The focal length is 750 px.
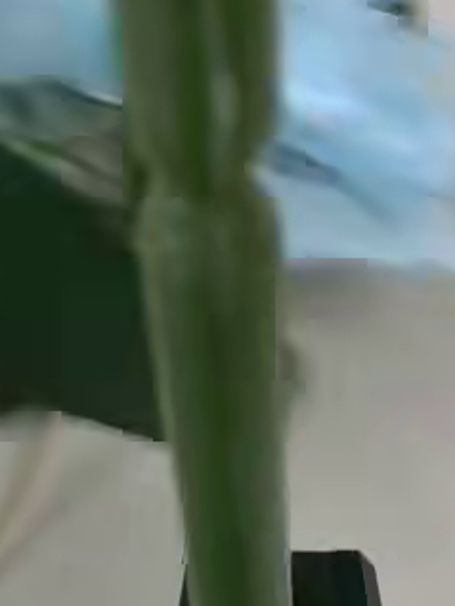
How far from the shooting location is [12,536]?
0.915 ft

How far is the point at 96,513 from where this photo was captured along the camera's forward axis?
0.864ft

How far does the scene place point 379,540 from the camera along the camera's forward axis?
0.723 feet

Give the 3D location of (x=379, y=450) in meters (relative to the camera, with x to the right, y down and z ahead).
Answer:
(0.044, 0.041, 0.220)

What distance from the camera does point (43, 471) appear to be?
273mm

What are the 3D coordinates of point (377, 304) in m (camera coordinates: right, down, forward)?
(0.044, 0.000, 0.220)

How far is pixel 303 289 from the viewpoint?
231 mm

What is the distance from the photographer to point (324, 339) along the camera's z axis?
22.8 centimetres

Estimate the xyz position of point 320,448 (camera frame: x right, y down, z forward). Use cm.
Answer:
(2.8, 4.2, 22.8)

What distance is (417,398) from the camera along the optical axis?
21.5 cm

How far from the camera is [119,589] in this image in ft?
0.850

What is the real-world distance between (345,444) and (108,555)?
3.60 inches

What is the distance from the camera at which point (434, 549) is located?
8.41 inches
